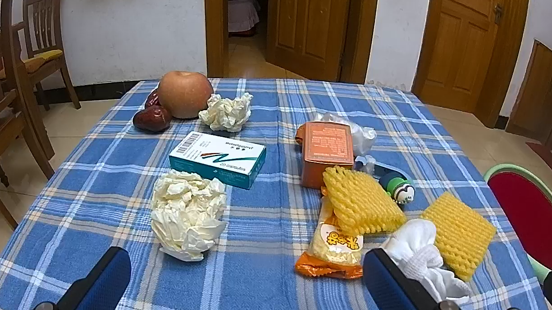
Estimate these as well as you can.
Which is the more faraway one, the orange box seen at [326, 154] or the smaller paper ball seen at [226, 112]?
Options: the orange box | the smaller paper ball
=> the smaller paper ball
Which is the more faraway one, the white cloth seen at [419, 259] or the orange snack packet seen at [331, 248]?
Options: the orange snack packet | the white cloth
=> the orange snack packet
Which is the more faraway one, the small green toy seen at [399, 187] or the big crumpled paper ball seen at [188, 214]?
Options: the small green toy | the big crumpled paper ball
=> the small green toy
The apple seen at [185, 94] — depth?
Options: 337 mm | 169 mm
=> 337 mm
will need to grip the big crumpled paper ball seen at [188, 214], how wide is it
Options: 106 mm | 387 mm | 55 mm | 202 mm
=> 55 mm
